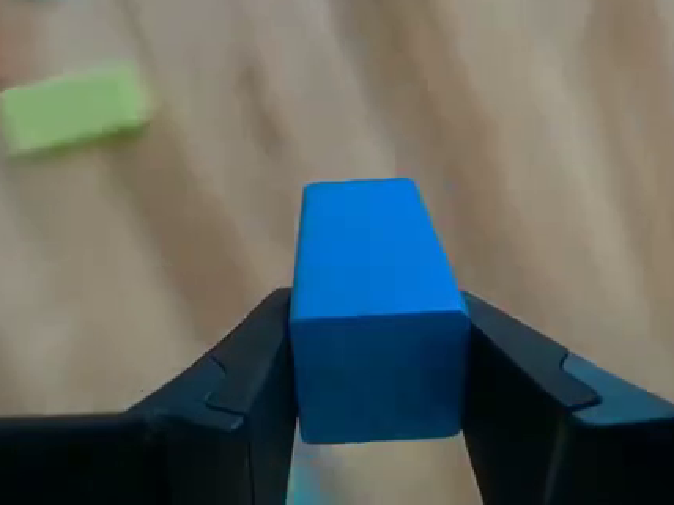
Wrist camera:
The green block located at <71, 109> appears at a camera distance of 23.7 cm.
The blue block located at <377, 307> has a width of 2.8 cm.
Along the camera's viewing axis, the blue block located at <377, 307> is 8.2 cm out.
